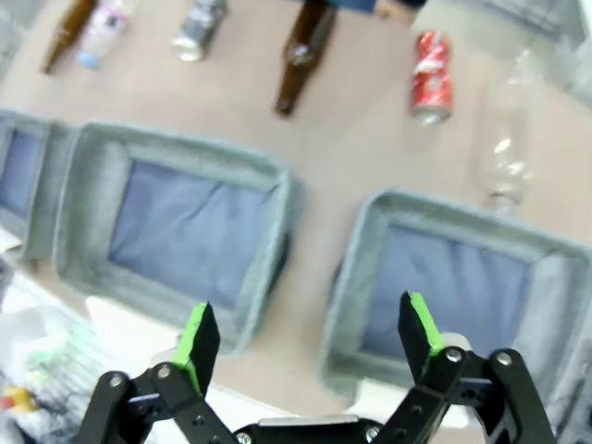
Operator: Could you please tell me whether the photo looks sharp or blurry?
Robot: It looks rather soft and blurry, though the gripper is clearer than the rest.
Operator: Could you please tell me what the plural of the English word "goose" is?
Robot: Geese
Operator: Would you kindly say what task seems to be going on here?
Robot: The gripper seems to be set up for sorting drink containers into bins.
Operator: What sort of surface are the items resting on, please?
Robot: A flat, beige tabletop
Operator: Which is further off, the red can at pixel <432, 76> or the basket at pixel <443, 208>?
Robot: The red can is more distant.
